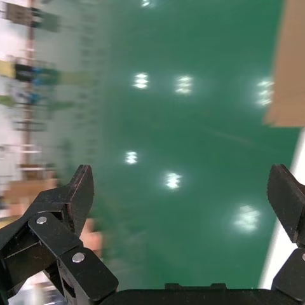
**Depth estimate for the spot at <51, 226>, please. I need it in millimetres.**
102 millimetres

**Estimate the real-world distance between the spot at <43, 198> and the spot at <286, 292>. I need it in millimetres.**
101 millimetres

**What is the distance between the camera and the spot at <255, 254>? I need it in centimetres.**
43.8 centimetres

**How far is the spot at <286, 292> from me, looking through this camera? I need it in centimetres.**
7.0 centimetres

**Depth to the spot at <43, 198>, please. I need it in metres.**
0.124 metres

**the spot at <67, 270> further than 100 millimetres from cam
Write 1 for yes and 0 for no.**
0

